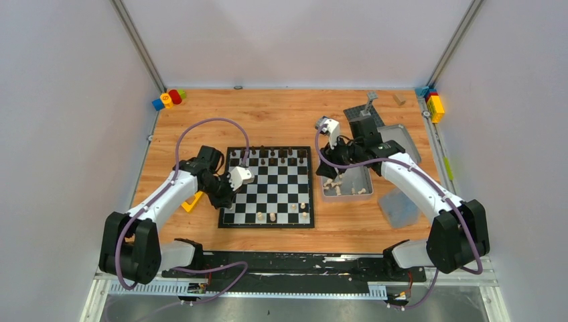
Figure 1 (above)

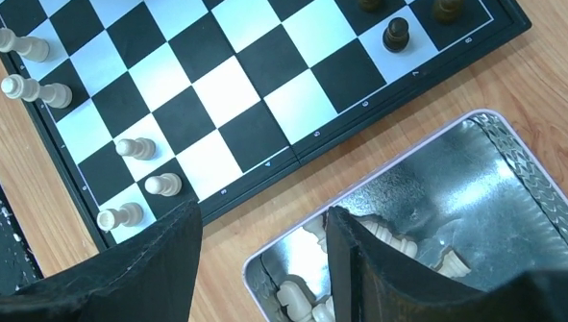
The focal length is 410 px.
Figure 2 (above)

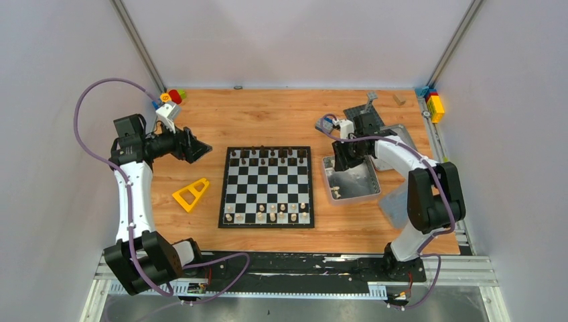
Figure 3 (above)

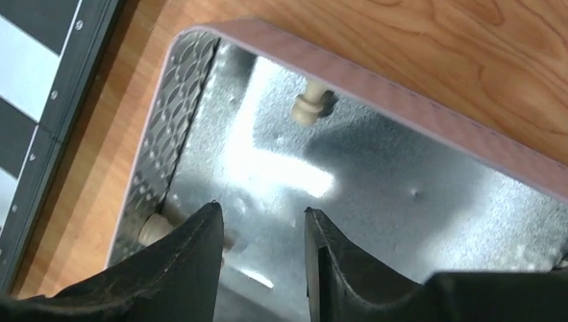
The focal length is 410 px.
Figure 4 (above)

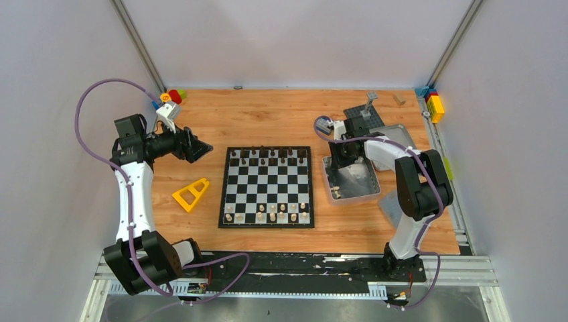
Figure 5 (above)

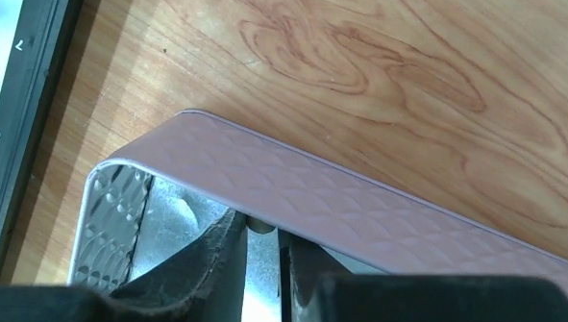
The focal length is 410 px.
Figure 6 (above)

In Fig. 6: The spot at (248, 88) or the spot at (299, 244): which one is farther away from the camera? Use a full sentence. As for the spot at (248, 88) and the spot at (299, 244), the farther away is the spot at (248, 88).
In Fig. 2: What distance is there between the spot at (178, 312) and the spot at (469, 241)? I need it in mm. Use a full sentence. Going straight from the spot at (178, 312) to the spot at (469, 241) covers 210 mm.
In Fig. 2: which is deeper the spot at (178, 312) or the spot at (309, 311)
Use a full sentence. Between the spot at (178, 312) and the spot at (309, 311), the more distant from the lens is the spot at (309, 311).
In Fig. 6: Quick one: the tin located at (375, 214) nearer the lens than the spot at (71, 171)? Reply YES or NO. YES
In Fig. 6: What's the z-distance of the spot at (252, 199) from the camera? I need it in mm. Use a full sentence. The camera sees the spot at (252, 199) at a depth of 108 mm.
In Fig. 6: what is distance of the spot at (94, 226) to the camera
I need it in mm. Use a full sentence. The distance between the lens and the spot at (94, 226) is 121 mm.
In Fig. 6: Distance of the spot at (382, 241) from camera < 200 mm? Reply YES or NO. YES
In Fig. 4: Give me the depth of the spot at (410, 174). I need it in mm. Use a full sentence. The camera sees the spot at (410, 174) at a depth of 178 mm.
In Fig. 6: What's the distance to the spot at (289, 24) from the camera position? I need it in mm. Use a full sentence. The photo places the spot at (289, 24) at a depth of 133 mm.
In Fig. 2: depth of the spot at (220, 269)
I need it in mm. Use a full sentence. The spot at (220, 269) has a depth from the camera of 298 mm.
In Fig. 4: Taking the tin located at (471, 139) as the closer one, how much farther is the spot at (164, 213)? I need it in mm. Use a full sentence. The distance from the camera to the spot at (164, 213) exceeds that to the tin located at (471, 139) by 76 mm.
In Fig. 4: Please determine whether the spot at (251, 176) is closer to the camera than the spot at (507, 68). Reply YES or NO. NO
